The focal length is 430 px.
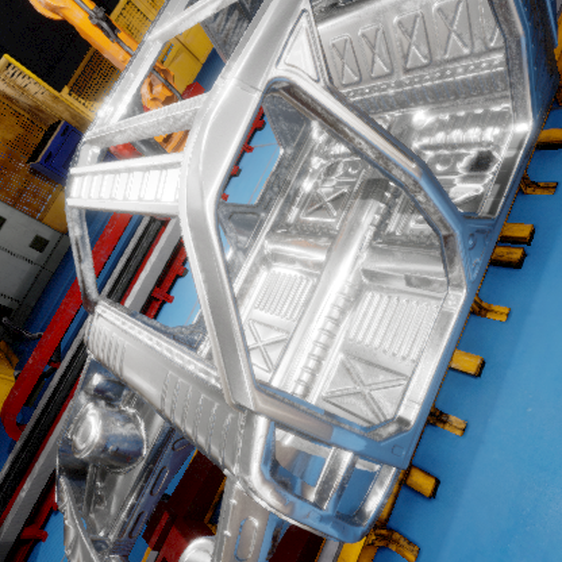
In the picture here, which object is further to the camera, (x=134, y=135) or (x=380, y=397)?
(x=380, y=397)

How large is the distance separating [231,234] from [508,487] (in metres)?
2.26

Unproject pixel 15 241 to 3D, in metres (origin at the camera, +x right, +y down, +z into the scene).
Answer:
(-4.47, -0.66, 7.46)

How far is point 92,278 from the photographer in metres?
2.46

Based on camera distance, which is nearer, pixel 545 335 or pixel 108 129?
pixel 108 129

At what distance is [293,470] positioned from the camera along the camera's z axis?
4.74 ft

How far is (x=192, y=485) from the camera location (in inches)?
106

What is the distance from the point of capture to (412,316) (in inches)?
89.6

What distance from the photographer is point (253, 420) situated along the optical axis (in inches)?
52.8

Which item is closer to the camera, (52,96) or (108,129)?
(108,129)

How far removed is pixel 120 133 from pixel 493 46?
1.95 meters

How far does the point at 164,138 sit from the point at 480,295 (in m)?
3.46

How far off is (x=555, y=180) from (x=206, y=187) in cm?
219

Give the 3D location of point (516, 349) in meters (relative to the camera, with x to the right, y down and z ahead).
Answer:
(1.21, 0.35, 2.17)

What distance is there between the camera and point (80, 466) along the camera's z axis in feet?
8.72

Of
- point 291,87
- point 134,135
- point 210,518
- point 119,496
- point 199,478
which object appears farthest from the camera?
point 210,518

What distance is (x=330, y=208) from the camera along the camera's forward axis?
314 cm

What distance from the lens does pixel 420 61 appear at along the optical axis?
8.57ft

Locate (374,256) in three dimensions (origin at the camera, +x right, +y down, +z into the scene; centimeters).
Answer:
(56, -14, 255)

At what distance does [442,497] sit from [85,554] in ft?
5.88

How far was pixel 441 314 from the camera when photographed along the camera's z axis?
1.87m

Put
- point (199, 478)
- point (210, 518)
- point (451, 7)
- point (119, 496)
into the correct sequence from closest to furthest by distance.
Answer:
point (451, 7) < point (119, 496) < point (199, 478) < point (210, 518)

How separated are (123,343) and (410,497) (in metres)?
1.65
